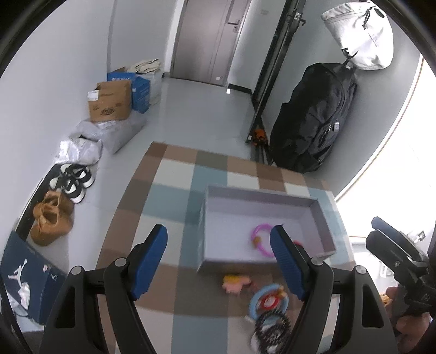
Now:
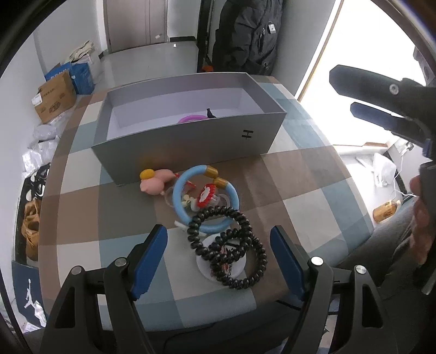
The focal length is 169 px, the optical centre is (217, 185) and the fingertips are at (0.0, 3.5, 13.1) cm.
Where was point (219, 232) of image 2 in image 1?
[270, 324]
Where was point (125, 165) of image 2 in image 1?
[215, 269]
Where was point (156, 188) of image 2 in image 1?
[237, 290]
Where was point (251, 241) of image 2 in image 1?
[289, 334]
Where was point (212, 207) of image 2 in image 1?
[272, 310]
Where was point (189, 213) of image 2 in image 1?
[257, 312]
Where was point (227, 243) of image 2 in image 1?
[274, 332]
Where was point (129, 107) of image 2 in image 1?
[217, 200]
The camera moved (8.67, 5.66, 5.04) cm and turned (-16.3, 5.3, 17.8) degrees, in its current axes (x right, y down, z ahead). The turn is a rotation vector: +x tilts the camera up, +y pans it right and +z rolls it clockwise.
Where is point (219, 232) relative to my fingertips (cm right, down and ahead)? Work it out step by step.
Match in image 1: (270, 324)
Lens distortion: too large to triangulate
Depth by eye ≈ 14.0 cm
Right of the camera = (x - centre x) * depth / focal length = (219 - 217) * 14.0 / 169 = 0.2 cm
Down from the camera = (y - centre y) * depth / focal length = (232 - 185) * 14.0 / 169 = 3.9 cm
From the fingertips = (right, down, depth) - fingertips = (0.2, 3.9, 14.0) - (0.0, 3.5, 13.1) = (0.2, 0.4, 0.9) cm
Between the fingers? maybe
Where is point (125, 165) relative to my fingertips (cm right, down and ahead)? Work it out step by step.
Match in image 1: (215, 269)
Lens distortion: too large to triangulate
Depth by eye ≈ 13.2 cm
Right of the camera ≈ -8.2 cm
Down from the camera ≈ -1.8 cm
From the fingertips = (right, down, depth) - fingertips = (-8.2, -1.8, 13.2) - (0.0, 3.5, 13.1) = (-8.2, -5.3, 0.1) cm
Between the fingers? no
